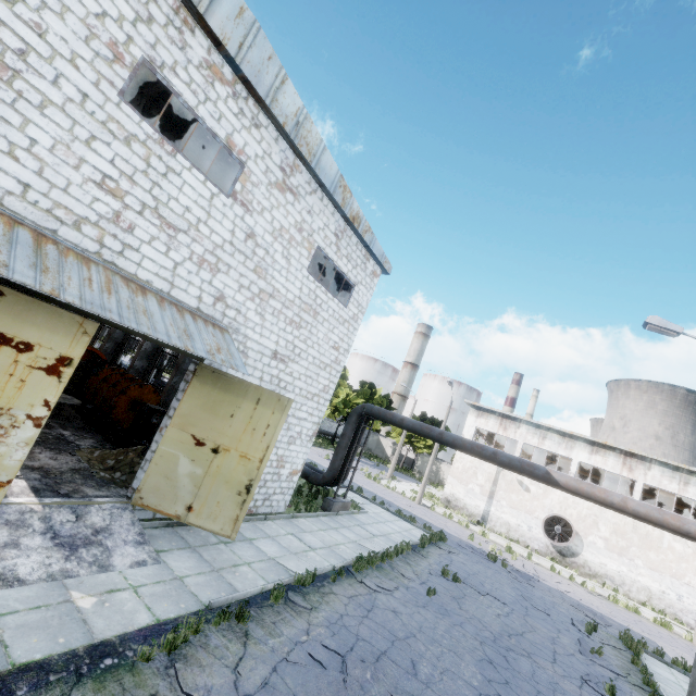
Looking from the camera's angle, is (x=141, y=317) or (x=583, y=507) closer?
(x=141, y=317)

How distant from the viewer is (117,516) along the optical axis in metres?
8.09

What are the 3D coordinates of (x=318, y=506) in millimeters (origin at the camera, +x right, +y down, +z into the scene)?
(-1419, 7509, 16516)

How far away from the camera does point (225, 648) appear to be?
5949 millimetres

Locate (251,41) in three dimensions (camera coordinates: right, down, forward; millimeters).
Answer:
(-2314, -7361, 8367)

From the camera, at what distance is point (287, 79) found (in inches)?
370

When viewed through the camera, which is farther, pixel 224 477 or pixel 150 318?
pixel 224 477

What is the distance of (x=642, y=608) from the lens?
22.9m

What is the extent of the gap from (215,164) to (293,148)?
169 inches

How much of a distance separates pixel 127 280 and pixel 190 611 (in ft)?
21.9

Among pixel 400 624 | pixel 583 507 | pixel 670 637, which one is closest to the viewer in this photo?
pixel 400 624

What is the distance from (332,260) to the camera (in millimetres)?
12914

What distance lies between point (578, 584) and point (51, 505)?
92.9ft

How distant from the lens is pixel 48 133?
6.10 m

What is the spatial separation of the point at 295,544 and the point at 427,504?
22460mm

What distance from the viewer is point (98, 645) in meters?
5.08

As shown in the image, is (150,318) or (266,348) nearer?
(150,318)

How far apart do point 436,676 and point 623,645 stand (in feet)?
41.9

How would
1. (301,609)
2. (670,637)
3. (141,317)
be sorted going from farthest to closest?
(670,637) > (301,609) > (141,317)

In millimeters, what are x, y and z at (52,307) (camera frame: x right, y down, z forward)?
(-4932, -681, 5812)

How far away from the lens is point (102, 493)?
8695 mm

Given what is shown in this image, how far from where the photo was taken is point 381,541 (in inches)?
596

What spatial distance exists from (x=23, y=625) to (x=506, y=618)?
44.8 feet
